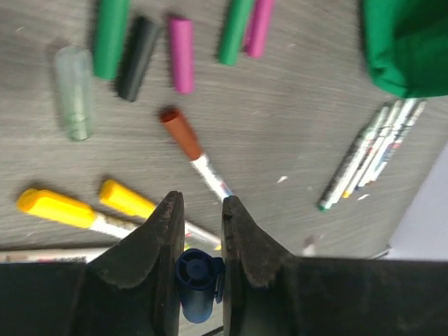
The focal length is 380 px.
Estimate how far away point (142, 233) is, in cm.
9.9
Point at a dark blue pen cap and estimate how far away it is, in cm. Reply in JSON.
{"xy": [199, 268], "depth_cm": 11.0}
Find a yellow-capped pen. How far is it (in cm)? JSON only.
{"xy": [119, 198], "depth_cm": 21.7}
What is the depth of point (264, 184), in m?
0.335
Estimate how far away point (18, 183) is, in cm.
18.3
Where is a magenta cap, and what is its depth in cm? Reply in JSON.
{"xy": [181, 25], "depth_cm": 18.8}
